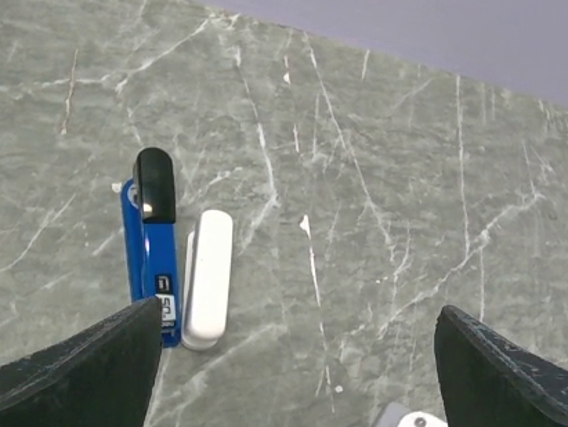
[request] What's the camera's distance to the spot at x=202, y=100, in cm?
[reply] Somewhere near 56.8 cm.
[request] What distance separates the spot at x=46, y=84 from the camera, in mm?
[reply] Approximately 508 mm.
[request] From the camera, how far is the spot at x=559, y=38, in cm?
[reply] The depth is 73.6 cm.
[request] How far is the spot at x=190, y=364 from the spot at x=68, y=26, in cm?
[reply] Looks like 35.6 cm.
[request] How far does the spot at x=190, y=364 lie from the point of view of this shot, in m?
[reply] Close to 0.419 m.
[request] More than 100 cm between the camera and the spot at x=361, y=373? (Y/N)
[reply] N
